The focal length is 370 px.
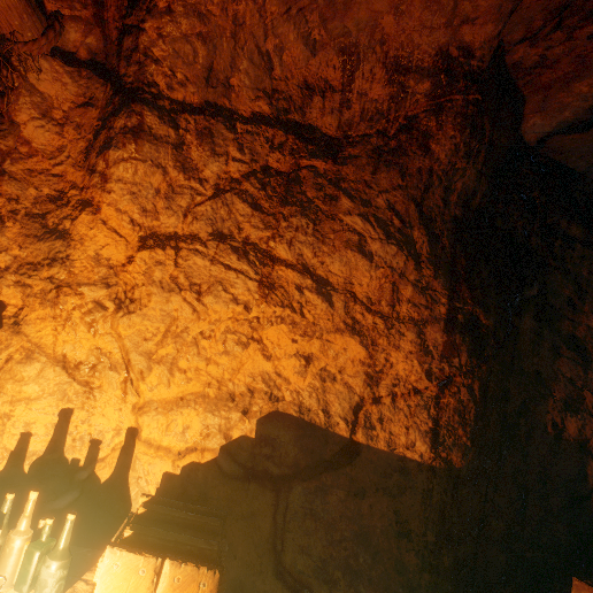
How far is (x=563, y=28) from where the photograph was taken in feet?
7.83

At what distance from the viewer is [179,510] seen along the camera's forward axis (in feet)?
7.71

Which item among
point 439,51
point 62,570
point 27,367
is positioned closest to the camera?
point 62,570

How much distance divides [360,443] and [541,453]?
71.0 inches

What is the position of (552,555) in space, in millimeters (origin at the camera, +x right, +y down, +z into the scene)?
(2137, 2172, 3409)

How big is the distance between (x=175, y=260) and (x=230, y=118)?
1.14 m

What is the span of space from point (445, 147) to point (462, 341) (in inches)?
58.5

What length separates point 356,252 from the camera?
2824 millimetres

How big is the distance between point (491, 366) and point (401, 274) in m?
1.07

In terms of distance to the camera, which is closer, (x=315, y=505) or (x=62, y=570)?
(x=62, y=570)

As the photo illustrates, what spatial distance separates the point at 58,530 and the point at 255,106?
3525 mm

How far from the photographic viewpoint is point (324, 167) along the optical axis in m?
2.87

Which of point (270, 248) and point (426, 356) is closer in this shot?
point (270, 248)

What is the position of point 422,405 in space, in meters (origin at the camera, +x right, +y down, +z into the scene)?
(0.93, 0.80, 2.88)

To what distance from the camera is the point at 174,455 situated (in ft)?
8.98

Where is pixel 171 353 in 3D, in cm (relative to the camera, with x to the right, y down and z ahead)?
(-95, 42, 274)

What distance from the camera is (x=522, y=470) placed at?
3.43m

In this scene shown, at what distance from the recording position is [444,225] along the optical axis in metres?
3.10

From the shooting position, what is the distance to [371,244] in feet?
9.27

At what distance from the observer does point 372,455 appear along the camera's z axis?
9.21 feet

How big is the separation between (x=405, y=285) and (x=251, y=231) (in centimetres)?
125

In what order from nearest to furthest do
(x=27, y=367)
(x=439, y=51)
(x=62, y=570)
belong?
1. (x=62, y=570)
2. (x=27, y=367)
3. (x=439, y=51)
